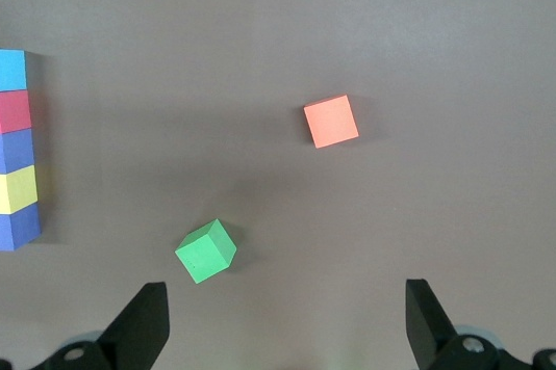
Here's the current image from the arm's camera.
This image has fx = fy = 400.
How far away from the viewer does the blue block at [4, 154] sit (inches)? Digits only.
22.9
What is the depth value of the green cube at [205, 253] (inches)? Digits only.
23.6
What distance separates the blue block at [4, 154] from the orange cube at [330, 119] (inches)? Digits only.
18.8
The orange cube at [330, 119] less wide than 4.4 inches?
Yes
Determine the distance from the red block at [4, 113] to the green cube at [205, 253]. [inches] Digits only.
13.9
